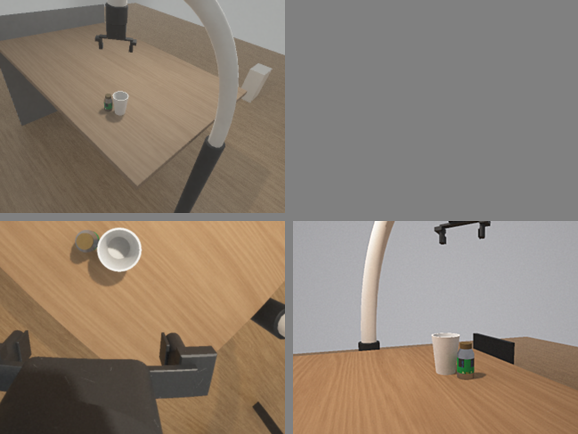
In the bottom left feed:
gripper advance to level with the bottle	27 centimeters
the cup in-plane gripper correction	2 centimeters right and 4 centimeters up
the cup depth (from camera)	50 centimeters
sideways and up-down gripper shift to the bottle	3 centimeters left and 6 centimeters up
